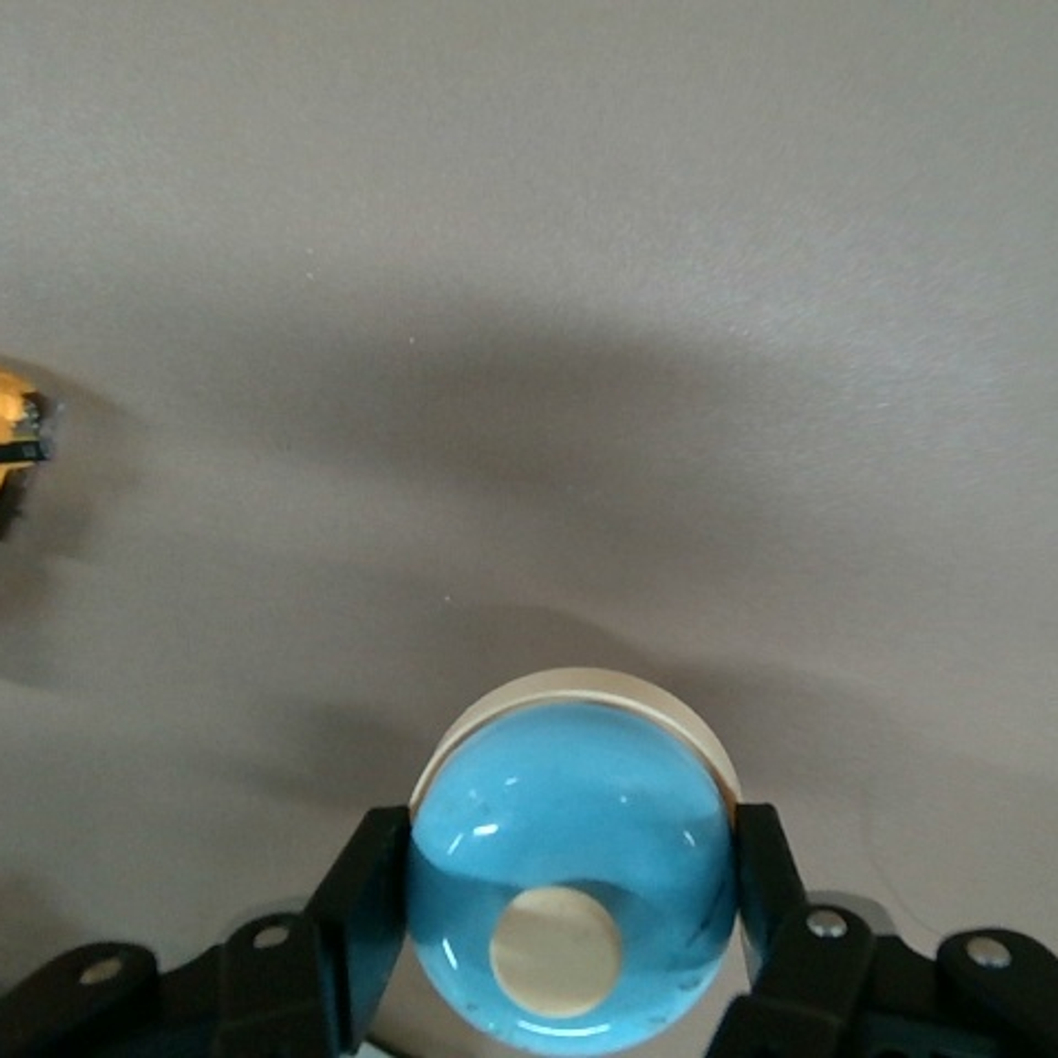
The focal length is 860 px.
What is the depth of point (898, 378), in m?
0.195
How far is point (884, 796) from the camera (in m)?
0.214
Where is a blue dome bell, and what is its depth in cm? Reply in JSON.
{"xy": [571, 871], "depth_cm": 12.6}
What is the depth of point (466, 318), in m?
0.195
